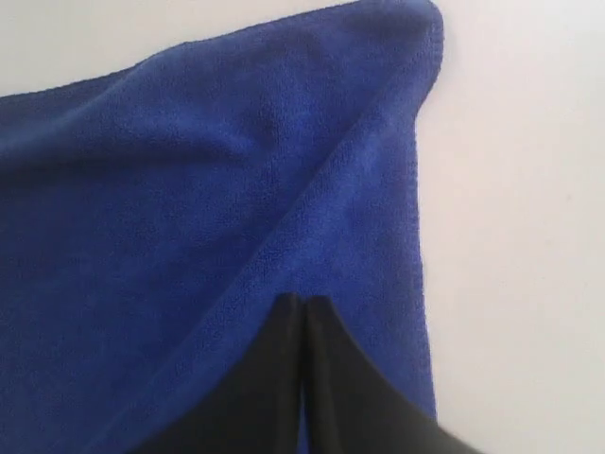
measured depth of the spot at pixel (220, 50): 231 millimeters
the spot at pixel (425, 51) depth (from camera): 229 millimeters
the spot at pixel (509, 37) depth: 234 millimeters
